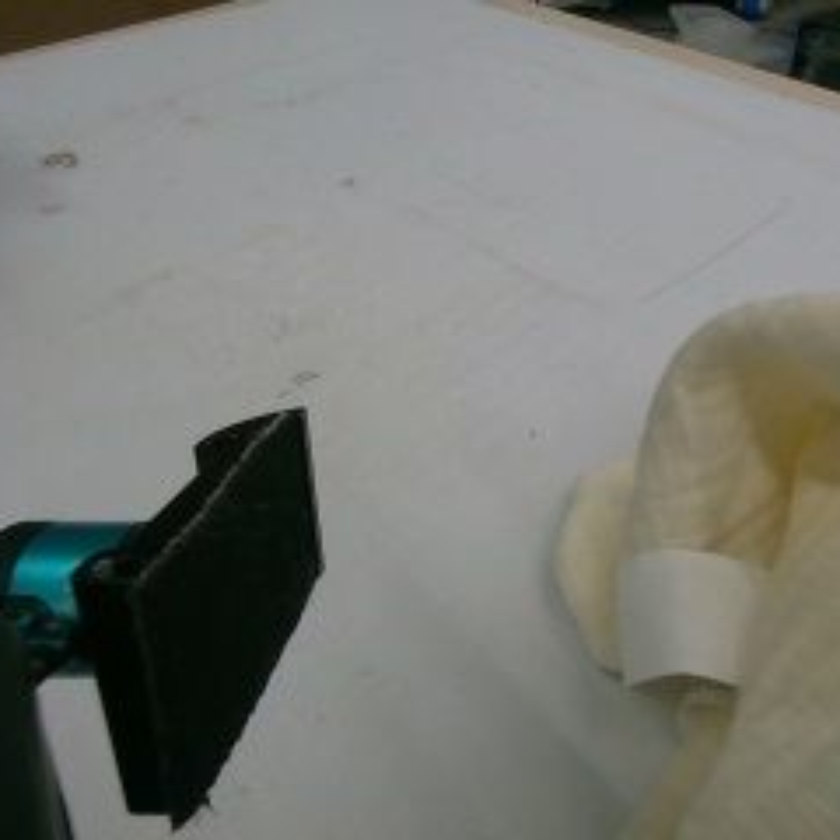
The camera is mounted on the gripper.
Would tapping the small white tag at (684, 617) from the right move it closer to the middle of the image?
yes
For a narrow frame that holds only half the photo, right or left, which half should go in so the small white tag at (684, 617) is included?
right
